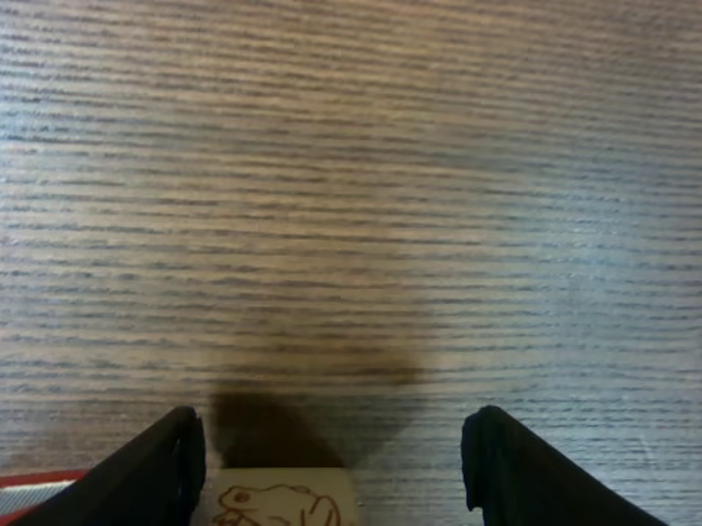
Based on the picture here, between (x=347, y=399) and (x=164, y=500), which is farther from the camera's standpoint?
(x=347, y=399)

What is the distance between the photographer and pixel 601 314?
113 millimetres

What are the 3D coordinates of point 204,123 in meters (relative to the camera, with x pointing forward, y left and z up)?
(0.092, 0.029, 0.027)

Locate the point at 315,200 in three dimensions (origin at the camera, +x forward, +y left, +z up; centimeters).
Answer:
(9.9, 0.7, 1.3)

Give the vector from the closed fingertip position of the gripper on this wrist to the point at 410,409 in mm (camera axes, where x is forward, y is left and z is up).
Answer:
(16, -17, -1)

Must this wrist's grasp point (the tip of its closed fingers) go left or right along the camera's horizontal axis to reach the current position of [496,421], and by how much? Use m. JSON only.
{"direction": "right", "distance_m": 0.029}

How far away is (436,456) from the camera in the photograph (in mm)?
115

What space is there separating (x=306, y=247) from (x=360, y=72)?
0.04 m

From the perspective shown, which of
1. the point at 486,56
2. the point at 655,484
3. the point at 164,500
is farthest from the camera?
the point at 655,484

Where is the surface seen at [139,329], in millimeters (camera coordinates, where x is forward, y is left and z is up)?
(98, 44, -14)

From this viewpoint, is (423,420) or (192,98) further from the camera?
(423,420)

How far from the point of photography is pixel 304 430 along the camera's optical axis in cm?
10.8

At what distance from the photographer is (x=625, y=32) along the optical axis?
100 mm

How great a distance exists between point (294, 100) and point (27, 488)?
0.10 meters

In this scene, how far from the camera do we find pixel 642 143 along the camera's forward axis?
0.11 metres

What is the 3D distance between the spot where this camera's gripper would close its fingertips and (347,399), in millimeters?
14

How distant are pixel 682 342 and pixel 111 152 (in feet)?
0.45

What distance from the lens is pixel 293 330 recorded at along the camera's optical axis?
10.3 centimetres

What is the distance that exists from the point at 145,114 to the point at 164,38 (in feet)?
0.05

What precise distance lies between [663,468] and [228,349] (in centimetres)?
11.7

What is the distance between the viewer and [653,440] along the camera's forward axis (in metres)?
0.12

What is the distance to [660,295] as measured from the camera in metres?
0.12

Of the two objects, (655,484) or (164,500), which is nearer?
(164,500)

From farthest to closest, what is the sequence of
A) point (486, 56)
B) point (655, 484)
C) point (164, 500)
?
1. point (655, 484)
2. point (486, 56)
3. point (164, 500)

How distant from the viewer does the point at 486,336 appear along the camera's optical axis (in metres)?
0.11

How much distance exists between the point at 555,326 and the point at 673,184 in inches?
1.65

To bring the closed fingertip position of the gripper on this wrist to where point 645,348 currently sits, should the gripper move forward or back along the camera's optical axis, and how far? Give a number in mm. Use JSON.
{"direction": "forward", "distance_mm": 22}
